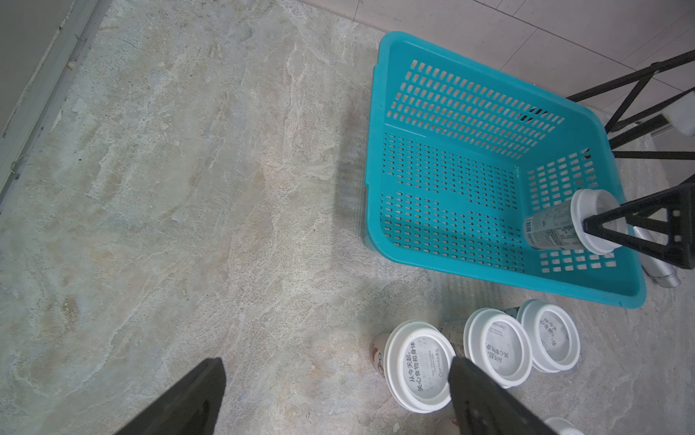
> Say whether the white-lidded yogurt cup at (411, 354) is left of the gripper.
No.
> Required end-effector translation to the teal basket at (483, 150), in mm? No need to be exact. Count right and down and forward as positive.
(+241, -12, +350)
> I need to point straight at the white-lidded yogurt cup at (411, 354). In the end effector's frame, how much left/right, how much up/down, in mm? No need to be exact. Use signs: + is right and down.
(+67, +112)
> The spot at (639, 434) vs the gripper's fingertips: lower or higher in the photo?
Lower.
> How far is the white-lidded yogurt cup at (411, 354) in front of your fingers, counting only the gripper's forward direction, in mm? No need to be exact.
89
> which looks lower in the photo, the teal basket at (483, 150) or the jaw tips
The jaw tips.
